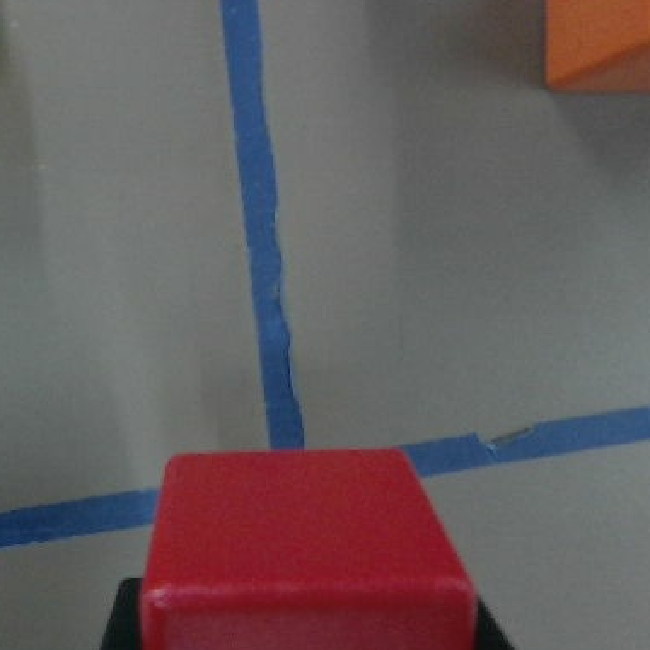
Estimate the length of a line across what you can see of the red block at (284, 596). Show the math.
Actual span ≈ 5.1 cm
Endpoints: (142, 596), (475, 596)
Apparent span = 475 - 142 = 333 px
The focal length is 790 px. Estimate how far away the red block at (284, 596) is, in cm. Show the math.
Depth = focal length * actual span / apparent span = 790 * 5.1 / 333 = 12.1 cm
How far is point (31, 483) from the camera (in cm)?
20.4
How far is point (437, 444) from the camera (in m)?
0.21
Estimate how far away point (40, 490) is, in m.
0.20
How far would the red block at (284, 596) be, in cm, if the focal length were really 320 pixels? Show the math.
Depth = focal length * actual span / apparent span = 320 * 5.1 / 333 = 4.9 cm
